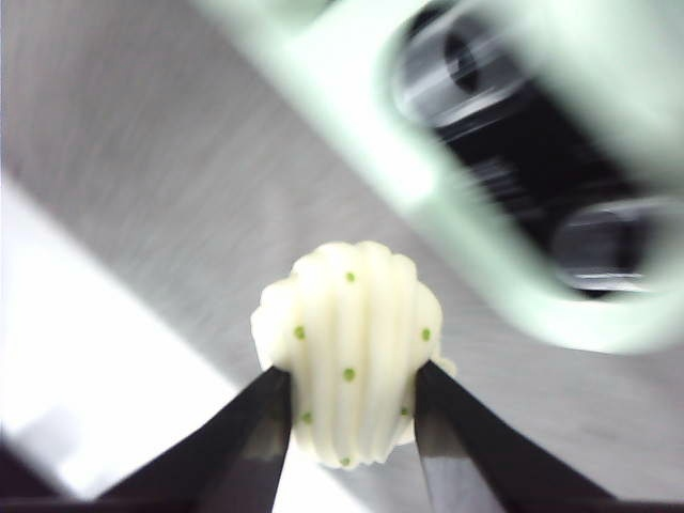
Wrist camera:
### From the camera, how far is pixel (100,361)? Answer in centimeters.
27.4 cm or so.

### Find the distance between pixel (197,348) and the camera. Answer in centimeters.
Maybe 26.6 cm.

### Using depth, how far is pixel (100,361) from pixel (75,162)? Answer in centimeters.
About 11.1 cm.

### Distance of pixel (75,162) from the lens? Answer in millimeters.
Somewhere near 249 mm.

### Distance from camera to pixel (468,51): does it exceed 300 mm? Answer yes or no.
no

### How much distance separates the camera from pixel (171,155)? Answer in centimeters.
Depth: 24.2 cm.

